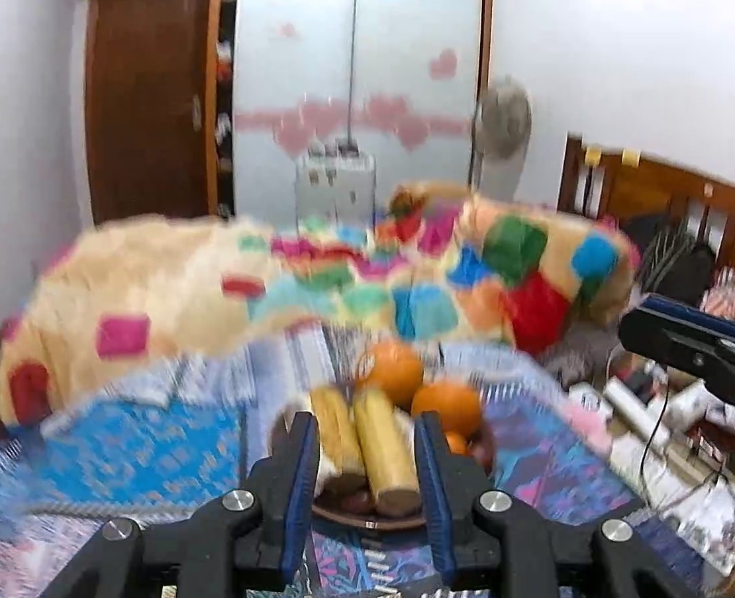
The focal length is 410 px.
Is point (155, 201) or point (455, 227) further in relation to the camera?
point (155, 201)

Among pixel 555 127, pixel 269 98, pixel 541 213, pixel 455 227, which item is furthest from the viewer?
pixel 269 98

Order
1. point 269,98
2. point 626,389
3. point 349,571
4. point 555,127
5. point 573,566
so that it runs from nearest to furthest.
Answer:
point 573,566 → point 349,571 → point 626,389 → point 555,127 → point 269,98

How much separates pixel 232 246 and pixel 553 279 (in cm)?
68.8

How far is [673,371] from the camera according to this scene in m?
0.723

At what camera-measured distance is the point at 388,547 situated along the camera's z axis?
0.251 meters

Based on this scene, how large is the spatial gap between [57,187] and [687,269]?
9.747 ft

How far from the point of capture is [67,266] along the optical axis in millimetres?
644

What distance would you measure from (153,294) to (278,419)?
432 mm

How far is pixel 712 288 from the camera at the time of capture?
2.870 feet

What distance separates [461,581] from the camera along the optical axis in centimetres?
6.2

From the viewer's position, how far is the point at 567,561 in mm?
59

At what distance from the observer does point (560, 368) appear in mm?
728

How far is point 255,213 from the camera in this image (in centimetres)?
206.7

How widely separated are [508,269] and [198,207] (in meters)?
2.236

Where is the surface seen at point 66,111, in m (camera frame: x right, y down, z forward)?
(-1.890, -1.219, 1.843)

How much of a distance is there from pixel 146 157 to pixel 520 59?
2296mm

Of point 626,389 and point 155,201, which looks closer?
point 626,389

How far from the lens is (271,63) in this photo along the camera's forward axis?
1.785 meters

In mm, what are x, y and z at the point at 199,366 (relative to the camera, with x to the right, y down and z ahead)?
(-234, 92, 527)

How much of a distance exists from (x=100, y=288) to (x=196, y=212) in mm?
2037

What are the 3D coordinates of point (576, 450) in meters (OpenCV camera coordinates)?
(0.201, 0.143, 0.334)

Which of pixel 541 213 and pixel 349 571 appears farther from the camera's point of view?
pixel 541 213
